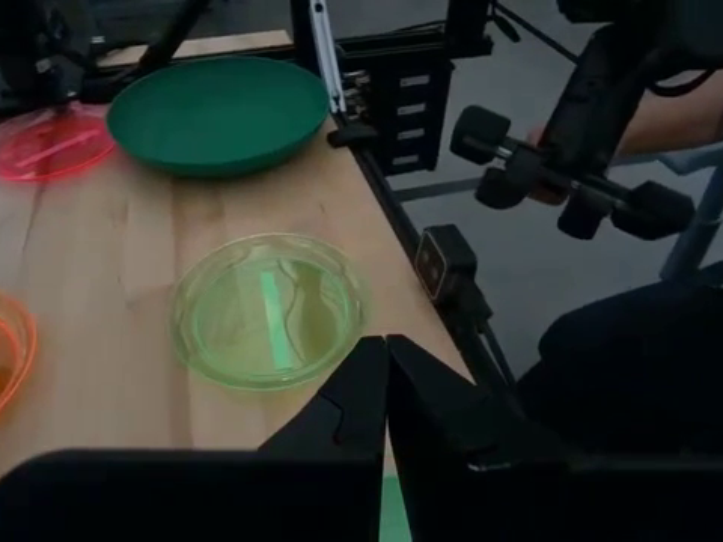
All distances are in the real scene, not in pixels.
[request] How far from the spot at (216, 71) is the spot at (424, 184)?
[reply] Roughly 133 centimetres.
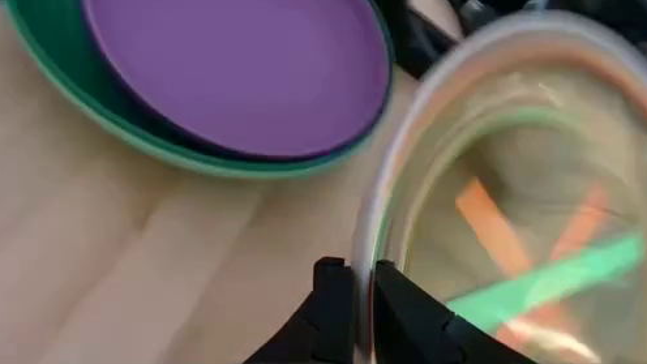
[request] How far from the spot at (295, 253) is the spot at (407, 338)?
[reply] Roughly 20 centimetres.
